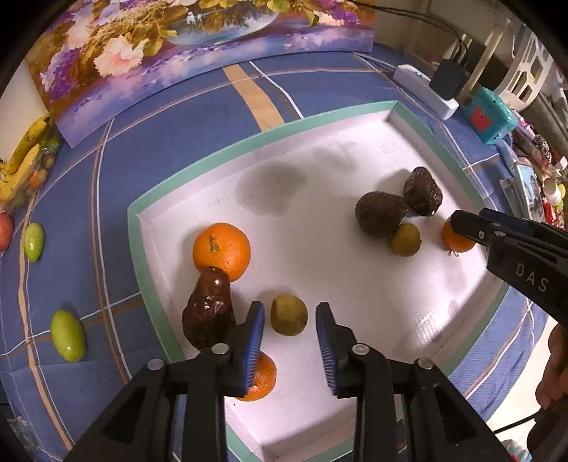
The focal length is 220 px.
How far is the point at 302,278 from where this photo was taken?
0.150 meters

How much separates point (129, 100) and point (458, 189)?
448 mm

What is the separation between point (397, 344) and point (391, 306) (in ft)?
0.098

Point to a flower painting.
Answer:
(178,53)

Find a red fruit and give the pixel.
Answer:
[5, 229]

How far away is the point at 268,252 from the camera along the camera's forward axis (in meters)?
0.154

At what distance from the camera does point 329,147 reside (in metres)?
0.185

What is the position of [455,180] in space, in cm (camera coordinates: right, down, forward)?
(17.5, -7.2, 16.8)

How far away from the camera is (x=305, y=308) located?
0.129 m

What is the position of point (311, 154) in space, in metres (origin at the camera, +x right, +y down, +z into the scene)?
(0.022, -0.086, 0.181)

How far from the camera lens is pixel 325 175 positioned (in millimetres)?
175

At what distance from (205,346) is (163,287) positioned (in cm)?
5.9

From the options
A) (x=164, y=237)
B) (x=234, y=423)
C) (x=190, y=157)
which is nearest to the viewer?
(x=234, y=423)

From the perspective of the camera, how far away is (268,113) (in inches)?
7.51

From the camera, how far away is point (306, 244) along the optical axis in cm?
15.7

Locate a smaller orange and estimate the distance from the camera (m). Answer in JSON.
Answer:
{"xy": [263, 377], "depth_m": 0.108}

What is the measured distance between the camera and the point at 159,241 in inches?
6.06

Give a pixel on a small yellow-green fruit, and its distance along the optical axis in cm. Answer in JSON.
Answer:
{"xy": [289, 315], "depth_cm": 12.3}

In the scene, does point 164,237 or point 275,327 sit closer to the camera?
point 275,327

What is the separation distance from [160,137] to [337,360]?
254 millimetres

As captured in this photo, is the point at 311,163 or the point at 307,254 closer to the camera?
the point at 307,254

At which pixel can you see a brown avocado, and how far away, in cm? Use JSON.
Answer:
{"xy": [208, 313], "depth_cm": 10.9}
